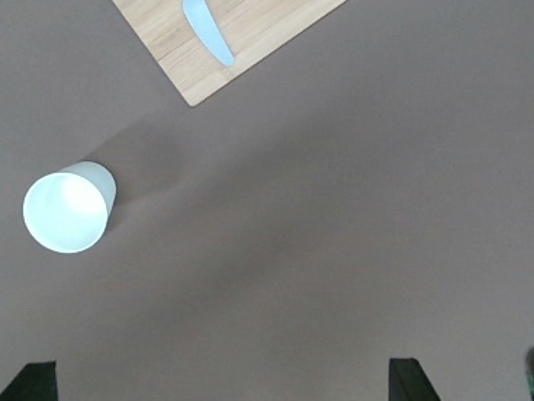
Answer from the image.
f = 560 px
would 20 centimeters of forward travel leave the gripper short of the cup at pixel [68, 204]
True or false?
True.
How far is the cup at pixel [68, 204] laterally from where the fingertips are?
Estimate: 6.3 inches left.
